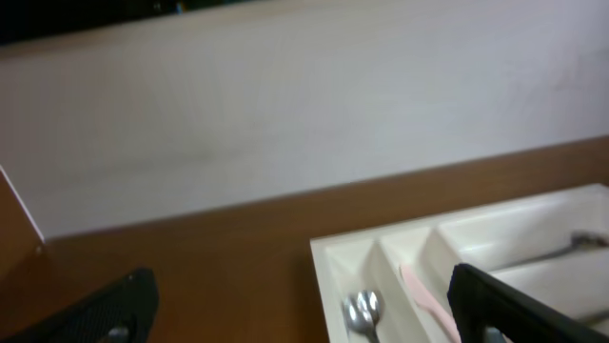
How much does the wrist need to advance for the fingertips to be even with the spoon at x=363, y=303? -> 18.9 centimetres or so.
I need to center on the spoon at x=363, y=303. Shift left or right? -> Right, judging by the image.
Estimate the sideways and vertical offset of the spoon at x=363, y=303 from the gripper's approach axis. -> Move the gripper 6.8 centimetres right and 22.8 centimetres down.
